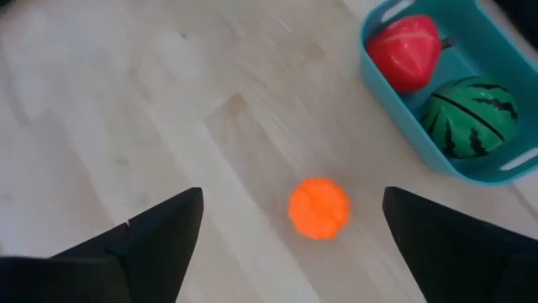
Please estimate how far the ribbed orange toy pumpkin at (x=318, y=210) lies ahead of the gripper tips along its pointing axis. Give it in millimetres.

96 millimetres

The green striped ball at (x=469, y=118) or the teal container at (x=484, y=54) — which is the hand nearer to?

The green striped ball

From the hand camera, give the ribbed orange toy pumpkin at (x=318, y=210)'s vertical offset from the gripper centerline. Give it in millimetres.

Down: 63 millimetres

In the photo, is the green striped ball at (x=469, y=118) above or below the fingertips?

Above

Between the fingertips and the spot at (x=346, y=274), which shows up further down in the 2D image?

The spot at (x=346, y=274)

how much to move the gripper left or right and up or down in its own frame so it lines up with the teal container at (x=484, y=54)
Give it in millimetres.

Right: 170 millimetres, up: 57 millimetres

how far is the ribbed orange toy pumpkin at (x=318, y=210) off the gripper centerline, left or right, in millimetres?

Right: 28 millimetres

